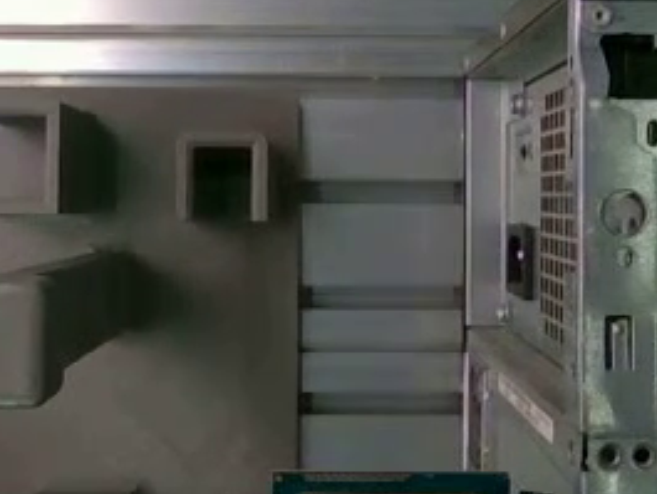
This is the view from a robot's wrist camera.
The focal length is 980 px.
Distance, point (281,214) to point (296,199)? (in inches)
0.3
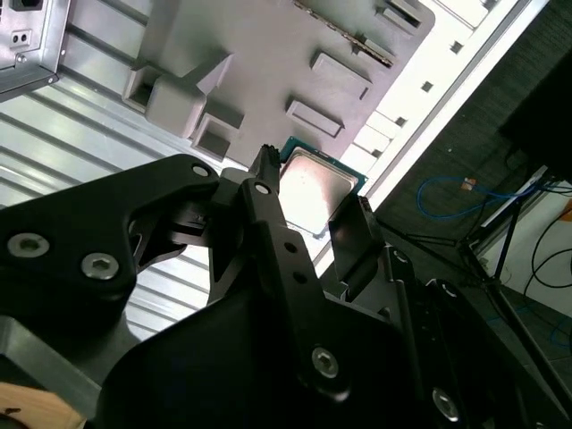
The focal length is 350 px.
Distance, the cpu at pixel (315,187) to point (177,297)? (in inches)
15.8
